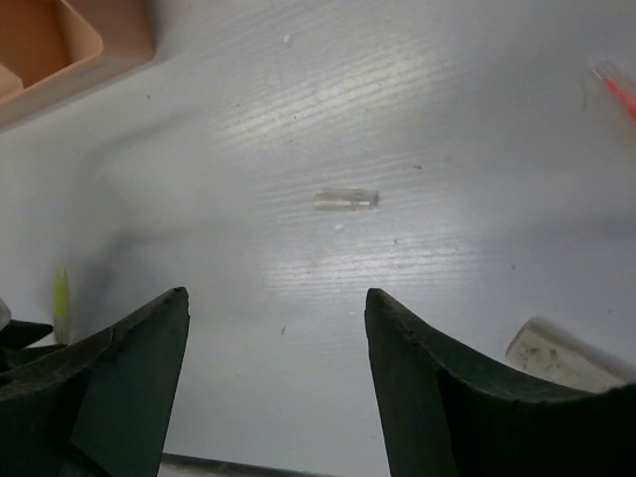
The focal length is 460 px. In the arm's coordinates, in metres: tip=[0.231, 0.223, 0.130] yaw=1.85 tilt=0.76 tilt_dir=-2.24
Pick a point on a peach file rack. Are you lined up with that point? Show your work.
Peach file rack: at (8, 40)
Going straight down, the gripper lands at: (391, 223)
Gap right in the image ≈ -0.240 m
Gap up in the image ≈ 0.105 m
Image right, in the arm's axes = (cos(yaw), sin(yaw)) = (cos(1.85), sin(1.85)) = (-0.276, 0.961)
Image up, in the arm's axes = (-sin(yaw), cos(yaw)) = (-0.961, -0.276)
Move = gap right · image right + gap up · image up = -0.240 · (-0.276, 0.961) + 0.105 · (-0.961, -0.276) = (-0.035, -0.260) m
Target = tip + move = (0.231, 0.223) + (-0.035, -0.260) = (0.196, -0.037) m
Length of the move = √((-0.035)² + (-0.260)²) = 0.262 m
Lined up (within 0.02 m)? 0.262 ≥ 0.02, so no
